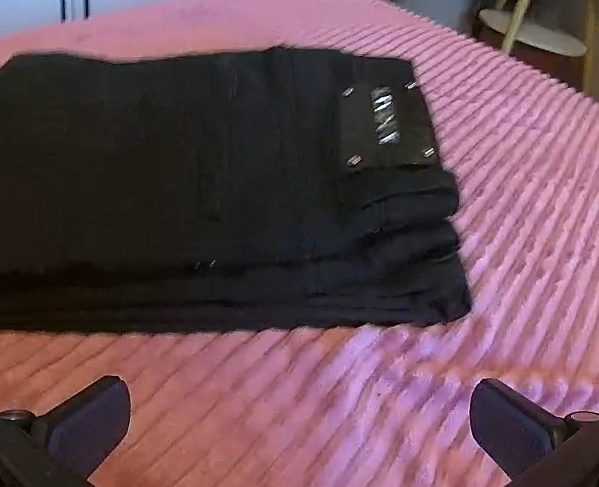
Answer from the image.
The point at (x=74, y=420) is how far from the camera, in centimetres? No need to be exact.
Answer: 10
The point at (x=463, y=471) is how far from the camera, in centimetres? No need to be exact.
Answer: 24
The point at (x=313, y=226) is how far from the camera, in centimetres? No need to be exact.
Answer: 31
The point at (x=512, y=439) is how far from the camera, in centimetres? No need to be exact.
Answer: 10
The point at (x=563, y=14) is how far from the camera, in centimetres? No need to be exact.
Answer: 203
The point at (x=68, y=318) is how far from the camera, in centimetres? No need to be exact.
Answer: 28
